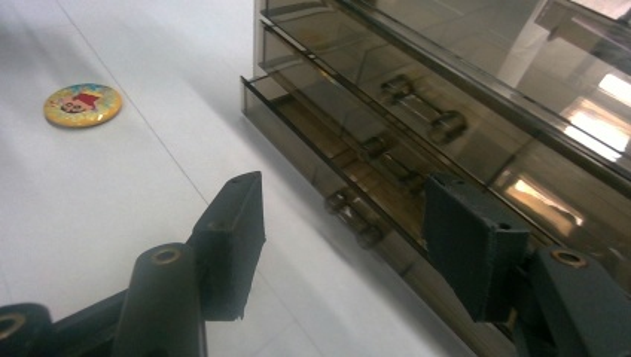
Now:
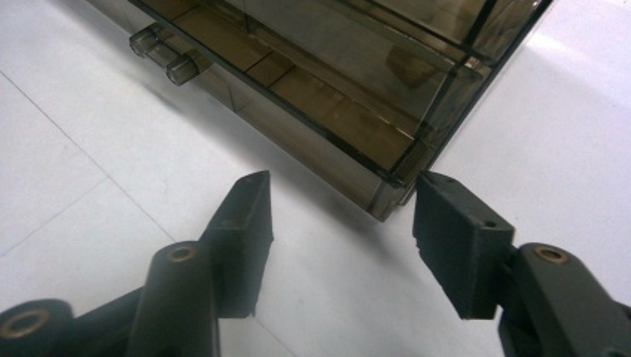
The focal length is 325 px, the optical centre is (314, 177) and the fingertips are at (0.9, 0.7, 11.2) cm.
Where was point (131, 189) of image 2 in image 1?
[316, 338]
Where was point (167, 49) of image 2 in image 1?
[359, 218]
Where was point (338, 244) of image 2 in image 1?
out of view
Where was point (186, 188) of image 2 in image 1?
[362, 345]
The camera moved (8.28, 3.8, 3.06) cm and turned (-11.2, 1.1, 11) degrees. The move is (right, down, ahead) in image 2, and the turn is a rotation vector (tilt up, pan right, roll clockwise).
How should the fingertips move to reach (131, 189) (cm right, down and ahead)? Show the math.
Match in image 1: (316, 338)
Lens distortion: small
Corrected for the turn = (316, 338) rotated by (11.2, -1.1, -11) degrees = (333, 263)
Disparity in x = 333 - 131 = 202 px
Pixels from centre = 333 - 314 = 19 px
Depth = (focal length * move right - pixels from centre * move ahead) / disparity = (325 * 8.28 - 19 * 3.06) / 202 = (2691 - 58.14) / 202 = 2632.86 / 202 = 13.0 cm
Right of the camera = (x - centre x) * depth / focal length = (131 - 314) * 13.0 / 325 = -7.3 cm
Down from the camera = (y - centre y) * depth / focal length = (189 - 177) * 13.0 / 325 = 0.5 cm
From the fingertips = (right, down, depth) - fingertips = (-7.3, 0.5, 13.0) - (0.9, 0.7, 11.2) = (-8.2, -0.2, 1.8) cm
Is that point where the fingertips would close? no
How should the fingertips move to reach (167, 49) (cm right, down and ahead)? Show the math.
Match in image 1: (359, 218)
Lens distortion: small
Corrected for the turn = (359, 218) rotated by (11.2, -1.1, -11) degrees = (353, 146)
Disparity in x = 353 - 167 = 186 px
Pixels from centre = 353 - 314 = 39 px
Depth = (focal length * move right - pixels from centre * move ahead) / disparity = (325 * 8.28 - 39 * 3.06) / 186 = (2691 - 119.34) / 186 = 2571.66 / 186 = 13.8 cm
Right of the camera = (x - centre x) * depth / focal length = (167 - 314) * 13.8 / 325 = -6.2 cm
Down from the camera = (y - centre y) * depth / focal length = (49 - 177) * 13.8 / 325 = -5.4 cm
From the fingertips = (right, down, depth) - fingertips = (-6.2, -5.4, 13.8) - (0.9, 0.7, 11.2) = (-7.1, -6.1, 2.6) cm
Is that point where the fingertips would close? no
